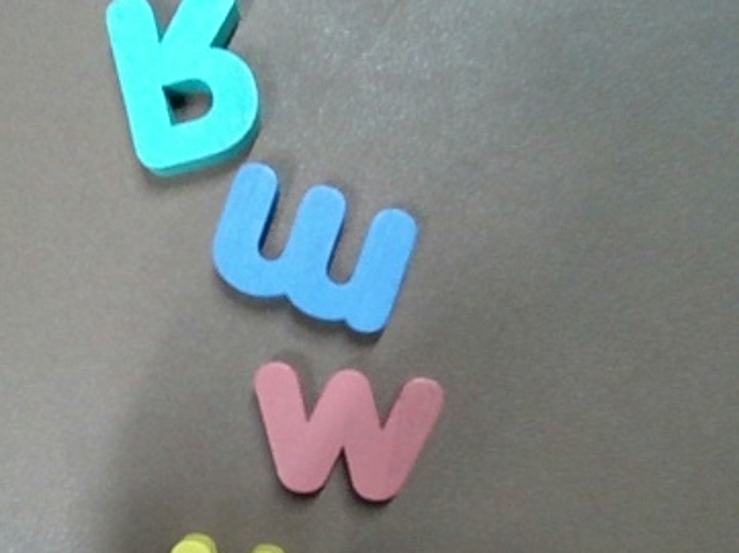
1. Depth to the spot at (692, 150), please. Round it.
about 0.16 meters
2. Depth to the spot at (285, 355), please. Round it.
about 0.16 meters
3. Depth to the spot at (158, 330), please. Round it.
about 0.16 meters
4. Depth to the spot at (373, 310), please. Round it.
about 0.15 meters
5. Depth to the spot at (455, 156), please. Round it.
about 0.16 meters
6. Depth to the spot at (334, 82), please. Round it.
about 0.16 meters
